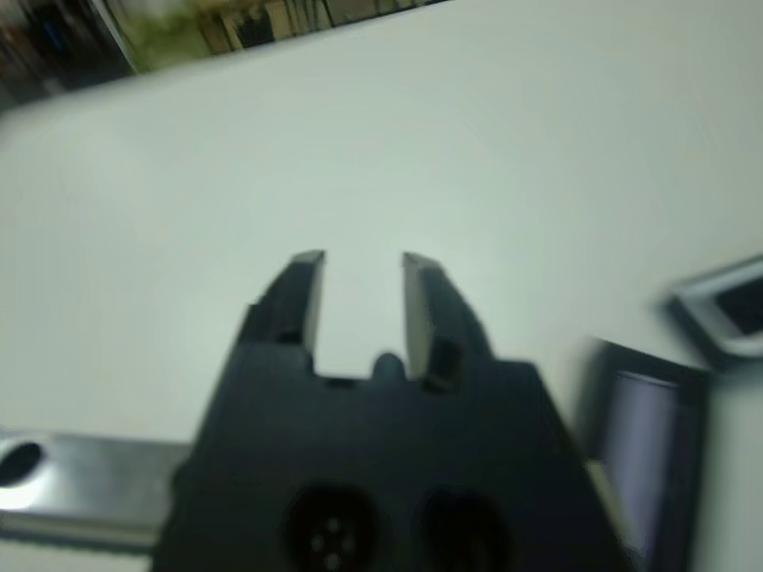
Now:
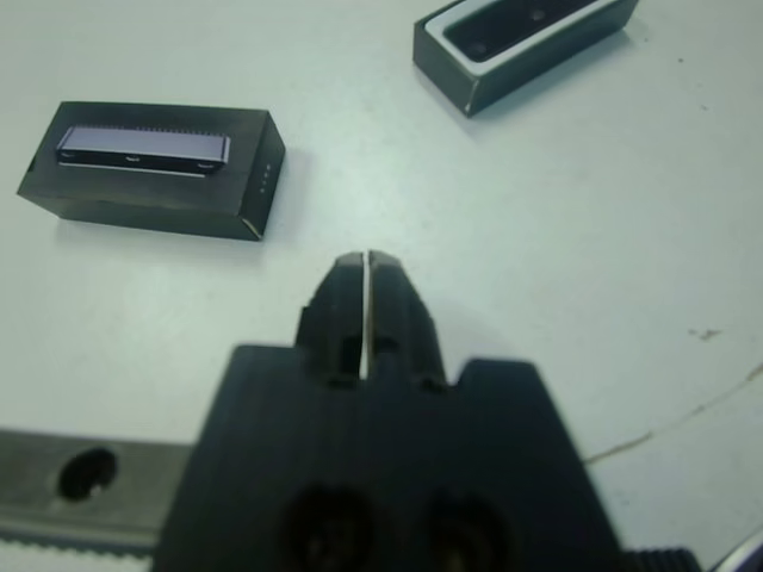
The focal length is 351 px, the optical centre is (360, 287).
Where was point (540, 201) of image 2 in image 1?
out of view
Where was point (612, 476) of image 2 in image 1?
out of view
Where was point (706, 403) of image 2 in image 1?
out of view
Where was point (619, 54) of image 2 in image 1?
out of view
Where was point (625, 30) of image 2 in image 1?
out of view
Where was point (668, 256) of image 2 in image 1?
out of view
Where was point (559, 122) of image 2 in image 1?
out of view
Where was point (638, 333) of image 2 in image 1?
out of view
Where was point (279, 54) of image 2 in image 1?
[521, 266]
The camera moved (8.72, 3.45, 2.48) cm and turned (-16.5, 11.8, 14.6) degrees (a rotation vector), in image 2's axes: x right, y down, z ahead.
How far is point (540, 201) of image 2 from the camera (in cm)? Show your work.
Match in image 1: out of view, so can't triangulate
Estimated depth ≈ 15.8 cm
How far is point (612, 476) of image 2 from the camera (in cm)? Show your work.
Match in image 1: out of view, so can't triangulate
Estimated depth ≈ 12.4 cm
